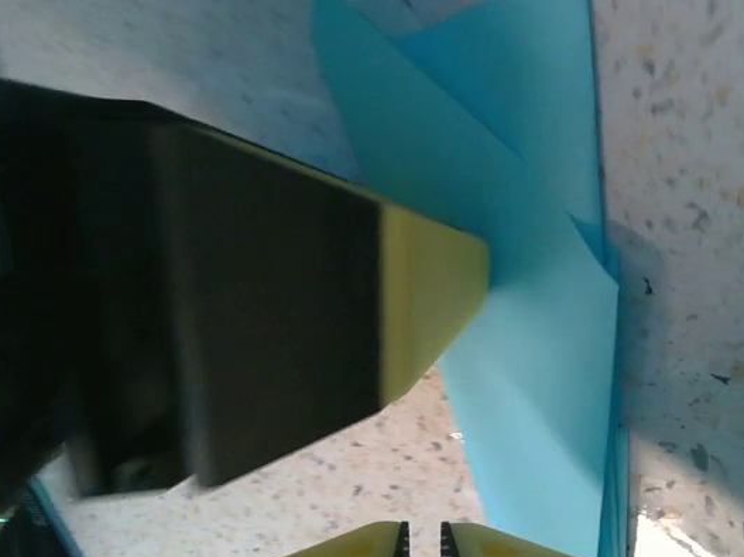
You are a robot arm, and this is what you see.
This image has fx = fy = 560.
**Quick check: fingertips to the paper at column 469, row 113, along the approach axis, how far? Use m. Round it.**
0.07 metres.

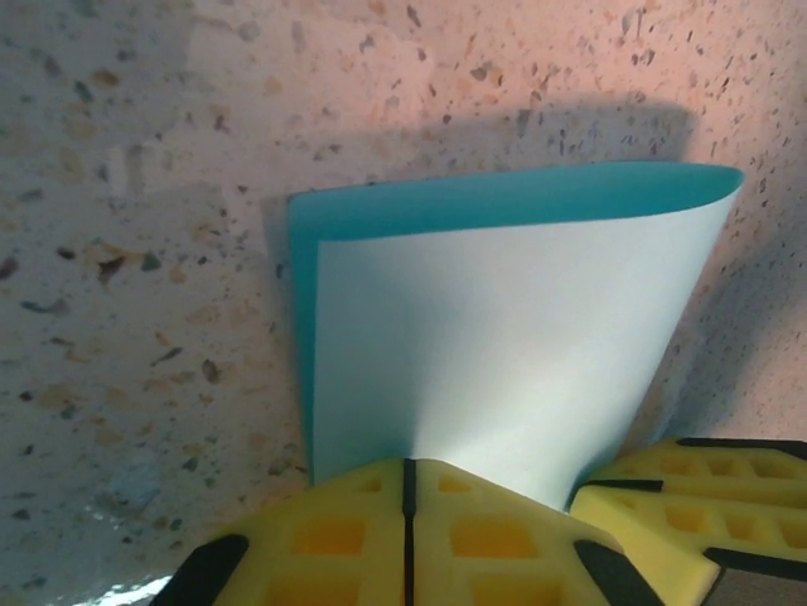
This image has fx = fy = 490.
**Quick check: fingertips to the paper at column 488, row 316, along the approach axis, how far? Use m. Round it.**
0.01 metres.

